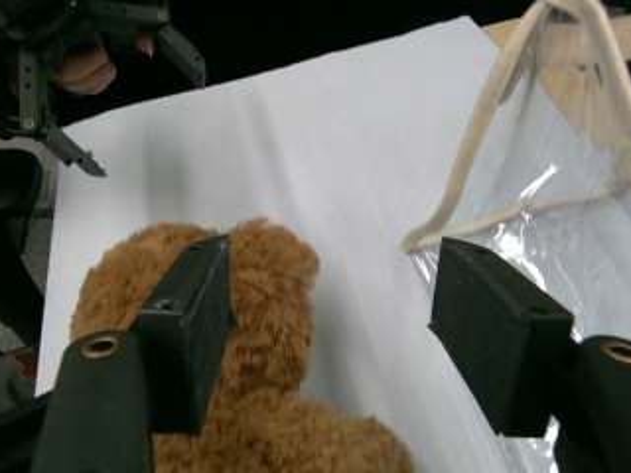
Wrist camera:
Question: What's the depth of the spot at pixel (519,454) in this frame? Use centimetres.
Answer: 26.3 cm

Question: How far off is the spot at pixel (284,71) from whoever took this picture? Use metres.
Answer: 0.501 m

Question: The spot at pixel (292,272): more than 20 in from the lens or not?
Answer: No

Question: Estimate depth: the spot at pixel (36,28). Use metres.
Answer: 0.245 m

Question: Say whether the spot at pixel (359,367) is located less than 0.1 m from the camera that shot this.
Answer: No

